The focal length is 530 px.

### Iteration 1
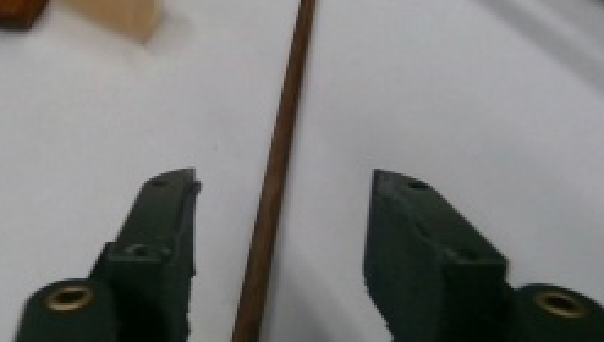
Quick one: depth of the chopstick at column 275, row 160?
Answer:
155 mm

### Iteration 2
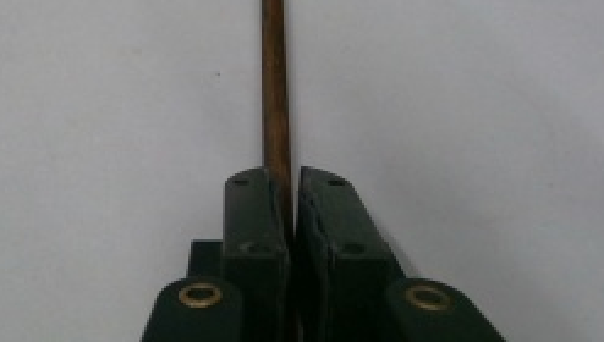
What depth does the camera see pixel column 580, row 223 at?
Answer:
118 mm
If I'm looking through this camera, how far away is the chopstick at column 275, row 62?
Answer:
130 mm
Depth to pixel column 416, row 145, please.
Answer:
123 mm
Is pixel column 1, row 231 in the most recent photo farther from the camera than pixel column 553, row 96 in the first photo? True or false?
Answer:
false
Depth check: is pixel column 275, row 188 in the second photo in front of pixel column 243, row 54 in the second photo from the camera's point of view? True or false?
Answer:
true
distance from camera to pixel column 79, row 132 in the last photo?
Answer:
120 mm
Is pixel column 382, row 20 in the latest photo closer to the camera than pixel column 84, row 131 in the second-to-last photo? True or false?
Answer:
true
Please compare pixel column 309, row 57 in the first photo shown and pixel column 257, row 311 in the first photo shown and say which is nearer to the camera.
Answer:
pixel column 257, row 311 in the first photo shown
